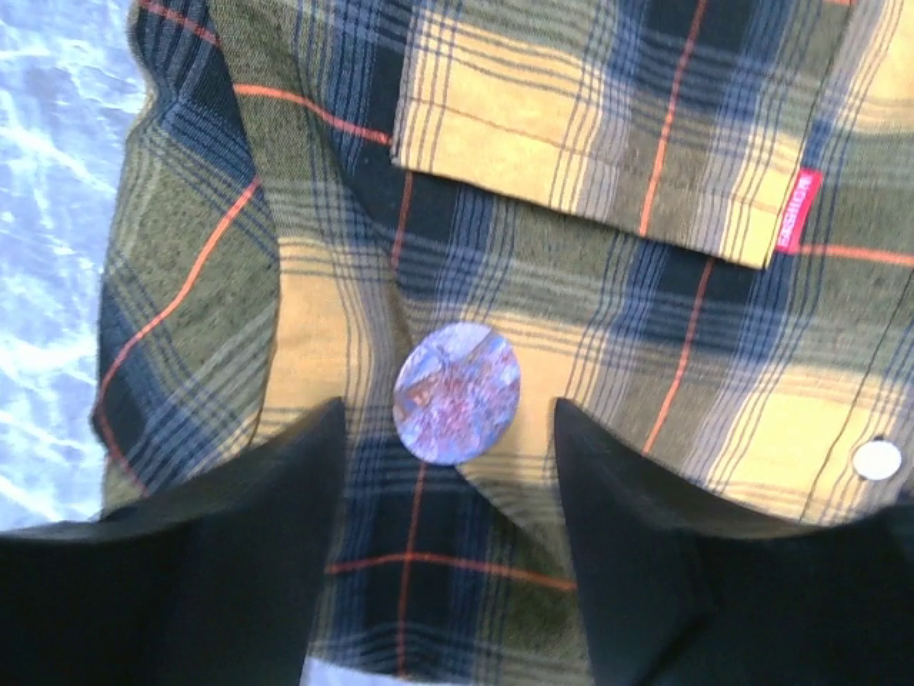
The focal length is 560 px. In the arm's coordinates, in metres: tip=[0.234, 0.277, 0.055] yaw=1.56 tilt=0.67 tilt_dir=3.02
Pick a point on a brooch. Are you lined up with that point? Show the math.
Brooch: at (457, 393)
Spot straight below the gripper: (445, 393)
Gap right in the picture ~ 0.003 m
Gap up in the picture ~ -0.001 m
Picture right, in the arm's axes = (cos(yaw), sin(yaw)) = (cos(1.56), sin(1.56)) = (0.011, 1.000)
Picture up, in the arm's axes = (-sin(yaw), cos(yaw)) = (-1.000, 0.011)
Move = gap right * picture right + gap up * picture up = 0.003 * (0.011, 1.000) + (-0.001) * (-1.000, 0.011) = (0.001, 0.003) m
New position = tip + move = (0.234, 0.277) + (0.001, 0.003) = (0.235, 0.280) m
Distance to move = sqrt(0.001**2 + 0.003**2) = 0.003 m
Lined up (within 0.02 m)? 0.003 < 0.02, so yes
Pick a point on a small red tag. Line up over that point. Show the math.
Small red tag: at (800, 213)
Spot straight below the gripper: (445, 393)
Gap right in the picture ~ 0.109 m
Gap up in the picture ~ 0.052 m
Picture right, in the arm's axes = (cos(yaw), sin(yaw)) = (cos(1.56), sin(1.56)) = (0.011, 1.000)
Picture up, in the arm's axes = (-sin(yaw), cos(yaw)) = (-1.000, 0.011)
Move = gap right * picture right + gap up * picture up = 0.109 * (0.011, 1.000) + 0.052 * (-1.000, 0.011) = (-0.051, 0.110) m
New position = tip + move = (0.234, 0.277) + (-0.051, 0.110) = (0.183, 0.387) m
Distance to move = sqrt((-0.051)**2 + 0.110**2) = 0.121 m
Lined up to begin with (within 0.02 m)? 0.121 >= 0.02, so no
